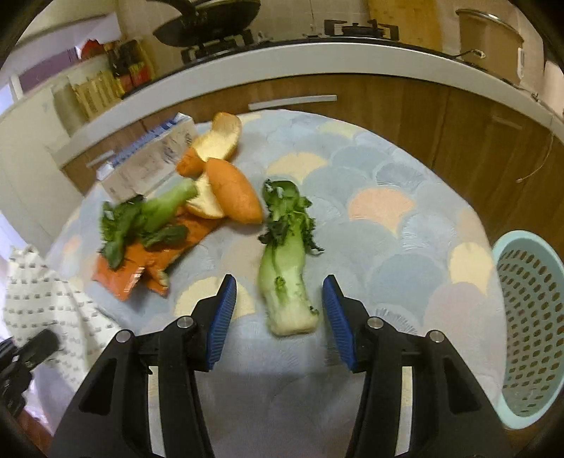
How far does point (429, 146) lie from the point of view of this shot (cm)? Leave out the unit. 34.7
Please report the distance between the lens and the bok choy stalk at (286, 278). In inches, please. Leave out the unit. 4.5
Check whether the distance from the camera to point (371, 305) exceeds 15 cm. nope
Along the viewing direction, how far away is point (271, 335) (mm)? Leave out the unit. 116
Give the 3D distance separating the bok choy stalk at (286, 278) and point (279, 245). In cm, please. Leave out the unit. 2.0
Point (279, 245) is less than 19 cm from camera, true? yep
